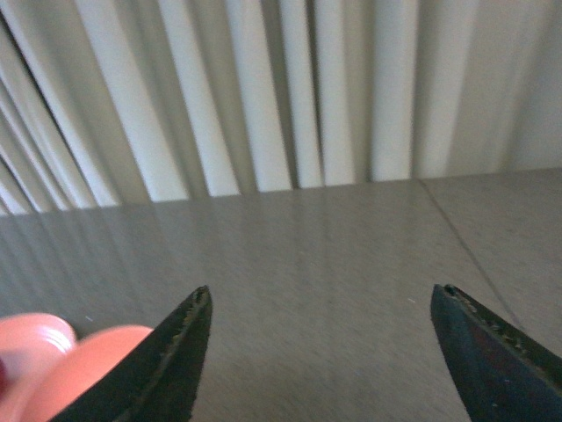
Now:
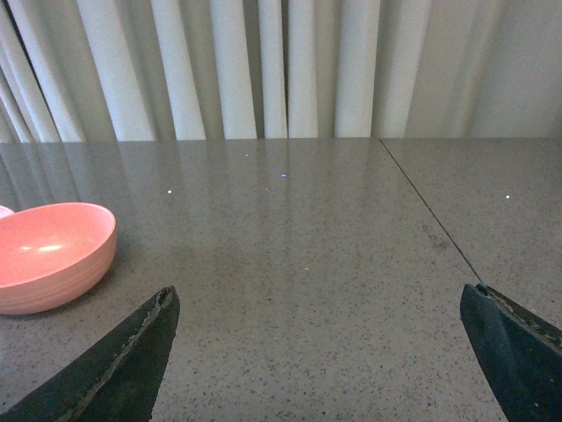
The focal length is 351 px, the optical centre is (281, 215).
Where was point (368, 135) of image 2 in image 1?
[408, 177]
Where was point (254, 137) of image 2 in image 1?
[288, 188]
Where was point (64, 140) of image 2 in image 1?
[101, 204]
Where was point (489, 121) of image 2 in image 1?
[538, 148]
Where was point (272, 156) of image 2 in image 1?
[311, 215]
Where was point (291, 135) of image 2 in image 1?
[327, 184]
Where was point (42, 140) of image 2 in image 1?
[80, 205]
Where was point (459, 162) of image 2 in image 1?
[512, 209]
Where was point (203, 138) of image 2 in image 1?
[236, 193]
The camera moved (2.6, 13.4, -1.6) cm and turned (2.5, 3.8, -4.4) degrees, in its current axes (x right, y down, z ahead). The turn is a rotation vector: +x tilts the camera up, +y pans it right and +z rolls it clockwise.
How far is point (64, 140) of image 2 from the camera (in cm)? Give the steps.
Same point in image 1: (101, 204)
Lens distortion: small
Corrected for the turn = (101, 204) rotated by (-2.5, -3.8, 4.4) degrees = (72, 204)
Parallax in y = 204 - 140 = 64 px
Pixels from centre = 204 - 215 = -11 px
Depth = (focal length · move down - pixels from centre · move ahead) / parallax = (351 · 13.4 - (-11) · (-1.6)) / 64 = (4703.4 - 17.6) / 64 = 4685.8 / 64 = 73.2 cm
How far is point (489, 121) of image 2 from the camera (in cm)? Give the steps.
Same point in image 1: (538, 148)
Lens distortion: small
Corrected for the turn = (538, 148) rotated by (-2.5, -3.8, 4.4) degrees = (506, 184)
Parallax in y = 184 - 121 = 63 px
Pixels from centre = 184 - 215 = -31 px
Depth = (focal length · move down - pixels from centre · move ahead) / parallax = (351 · 13.4 - (-31) · (-1.6)) / 63 = (4703.4 - 49.6) / 63 = 4653.8 / 63 = 73.9 cm
